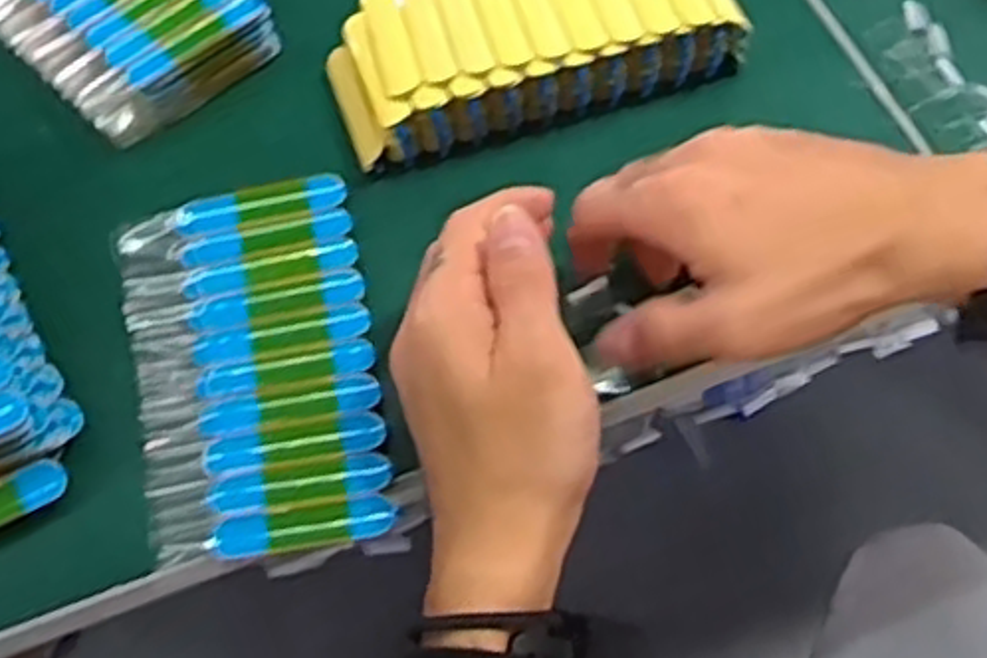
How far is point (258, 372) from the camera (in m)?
0.41
